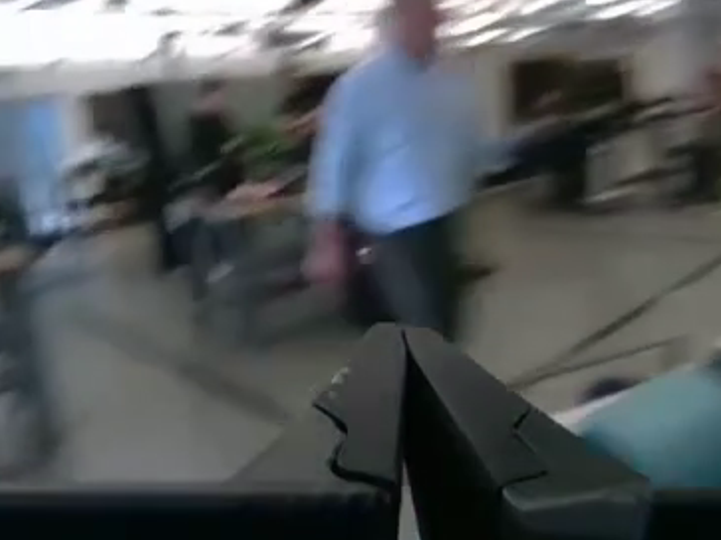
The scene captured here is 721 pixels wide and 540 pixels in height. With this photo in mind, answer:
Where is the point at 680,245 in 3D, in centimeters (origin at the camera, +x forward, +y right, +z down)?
(454.7, 225.3, -17.8)

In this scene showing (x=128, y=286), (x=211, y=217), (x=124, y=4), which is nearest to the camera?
(x=211, y=217)

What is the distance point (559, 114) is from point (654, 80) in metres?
0.762

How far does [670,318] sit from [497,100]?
8.443ft

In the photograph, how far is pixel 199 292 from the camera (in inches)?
161.62

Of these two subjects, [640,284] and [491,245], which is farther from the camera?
[491,245]

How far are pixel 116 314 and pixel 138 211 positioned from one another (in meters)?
0.784

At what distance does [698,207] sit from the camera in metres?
5.327

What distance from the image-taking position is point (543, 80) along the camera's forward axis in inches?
204.76

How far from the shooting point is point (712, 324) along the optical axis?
3.191m

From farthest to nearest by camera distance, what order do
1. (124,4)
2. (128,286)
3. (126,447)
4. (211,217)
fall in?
(128,286) > (124,4) > (211,217) > (126,447)

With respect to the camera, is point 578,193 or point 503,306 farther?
point 578,193

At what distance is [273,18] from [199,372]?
261.6cm

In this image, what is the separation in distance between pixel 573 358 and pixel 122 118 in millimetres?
3497

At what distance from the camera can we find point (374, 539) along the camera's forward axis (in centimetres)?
3.6

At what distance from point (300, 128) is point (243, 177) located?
1.831ft

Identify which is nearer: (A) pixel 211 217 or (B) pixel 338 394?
(B) pixel 338 394

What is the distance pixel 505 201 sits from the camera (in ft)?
20.406

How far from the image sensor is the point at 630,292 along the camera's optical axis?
12.323 ft

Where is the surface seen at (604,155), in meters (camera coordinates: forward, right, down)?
(5.323, 2.023, -0.950)

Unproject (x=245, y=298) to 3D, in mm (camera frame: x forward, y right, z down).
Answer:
(3670, -657, 161)

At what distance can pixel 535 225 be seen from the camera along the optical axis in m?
5.451

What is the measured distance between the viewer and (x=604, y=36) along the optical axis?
16.506ft
